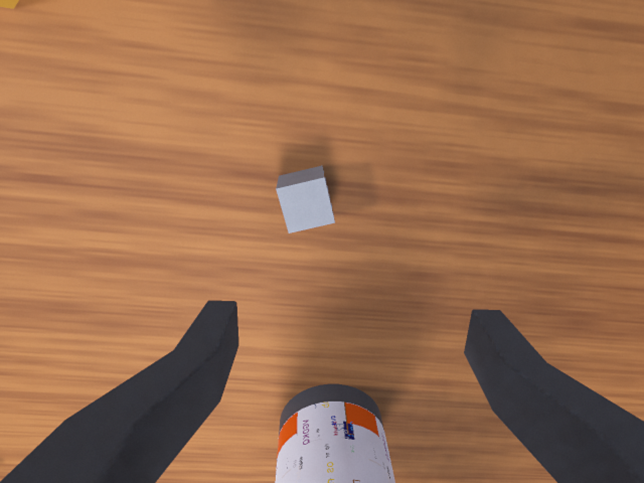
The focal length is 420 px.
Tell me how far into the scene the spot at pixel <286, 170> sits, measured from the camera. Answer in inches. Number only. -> 8.3
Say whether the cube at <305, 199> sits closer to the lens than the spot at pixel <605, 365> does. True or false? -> true
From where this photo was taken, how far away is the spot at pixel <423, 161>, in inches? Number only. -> 8.3
